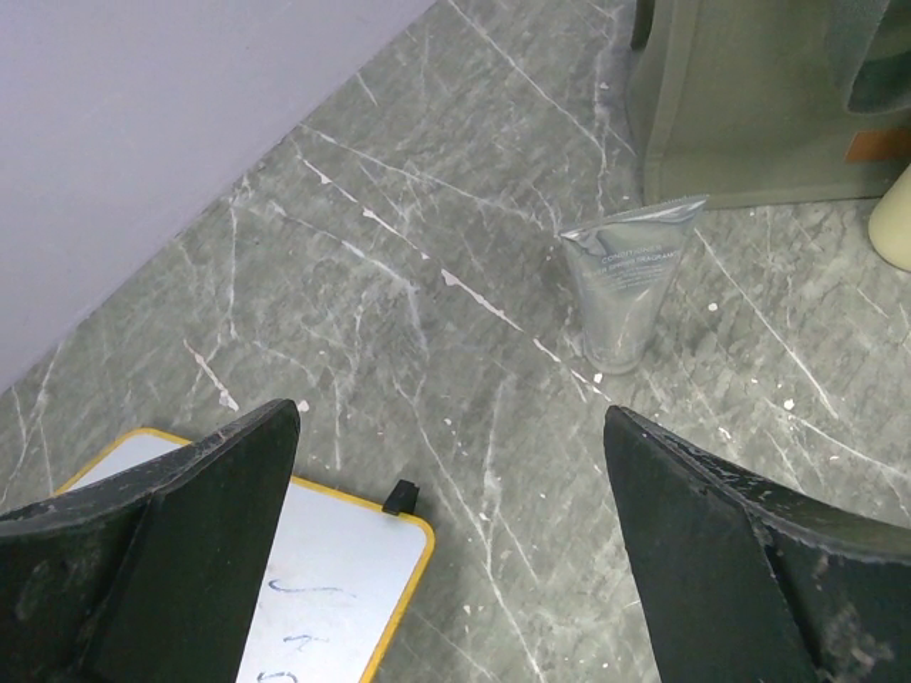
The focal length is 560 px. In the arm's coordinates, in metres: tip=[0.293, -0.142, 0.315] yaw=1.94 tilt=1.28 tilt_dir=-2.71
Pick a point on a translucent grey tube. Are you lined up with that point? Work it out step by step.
Translucent grey tube: pixel (624, 256)
Spot straight below the gripper: (540, 526)
Error right in the image ≈ 0.065 m
Error up in the image ≈ 0.125 m
Image right, in the arm's axes = (cos(yaw), sin(yaw)) = (cos(1.94), sin(1.94)) = (-0.361, 0.933)
Image up, in the arm's axes = (-sin(yaw), cos(yaw)) = (-0.933, -0.361)
Move = error right × image right + error up × image up = 0.065 × (-0.361, 0.933) + 0.125 × (-0.933, -0.361) = (-0.140, 0.016) m
Target = tip + move = (0.293, -0.142) + (-0.140, 0.016) = (0.153, -0.126) m
Length of the move = √((-0.140)² + 0.016²) = 0.141 m
Lined up (within 0.02 m)? 0.141 ≥ 0.02, so no
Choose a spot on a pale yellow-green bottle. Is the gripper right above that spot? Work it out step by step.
Pale yellow-green bottle: pixel (887, 221)
Spot straight below the gripper: (540, 526)
Error right in the image ≈ 0.279 m
Error up in the image ≈ 0.216 m
Image right, in the arm's axes = (cos(yaw), sin(yaw)) = (cos(1.94), sin(1.94)) = (-0.361, 0.933)
Image up, in the arm's axes = (-sin(yaw), cos(yaw)) = (-0.933, -0.361)
Move = error right × image right + error up × image up = 0.279 × (-0.361, 0.933) + 0.216 × (-0.933, -0.361) = (-0.302, 0.182) m
Target = tip + move = (0.293, -0.142) + (-0.302, 0.182) = (-0.009, 0.040) m
Length of the move = √((-0.302)² + 0.182²) = 0.353 m
Lined up (within 0.02 m)? 0.353 ≥ 0.02, so no
